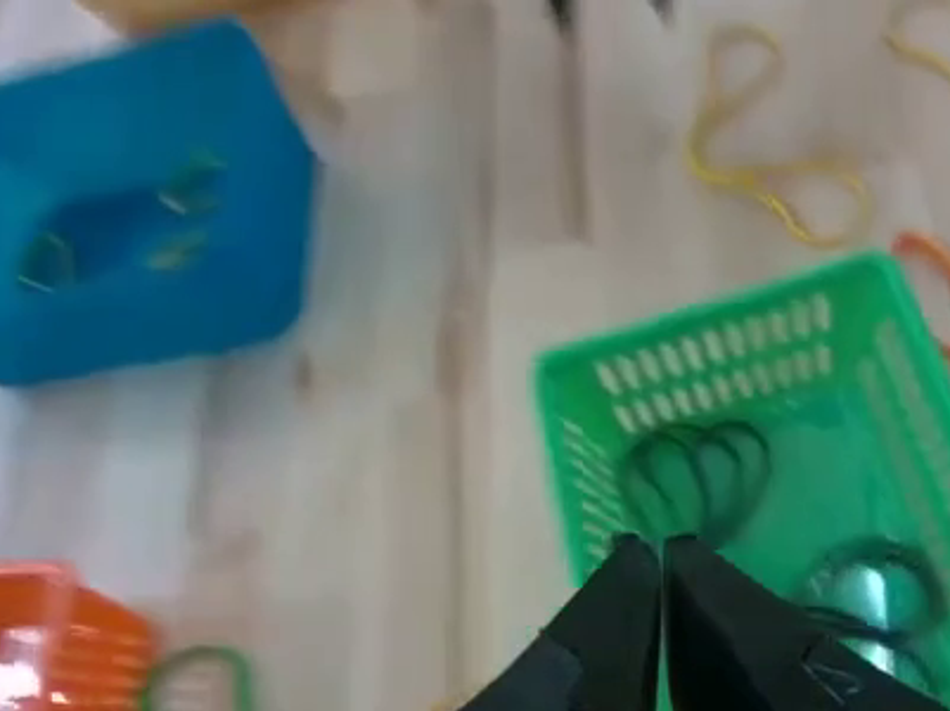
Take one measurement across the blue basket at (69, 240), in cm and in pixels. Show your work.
Real size: about 13.5 cm
Opposite edges: (27, 78), (101, 367)
Size in the image = sqrt((101 - 27)^2 + (367 - 78)^2) = 298 px
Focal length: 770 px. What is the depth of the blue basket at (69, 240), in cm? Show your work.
Distance from the camera = focal length * real size / size in the image = 770 * 13.5 / 298 = 34.9 cm
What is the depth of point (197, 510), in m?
0.31
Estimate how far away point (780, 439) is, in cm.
26.6
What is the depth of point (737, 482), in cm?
26.3
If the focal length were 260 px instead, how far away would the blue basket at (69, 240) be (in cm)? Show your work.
Distance from the camera = focal length * real size / size in the image = 260 * 13.5 / 298 = 11.8 cm
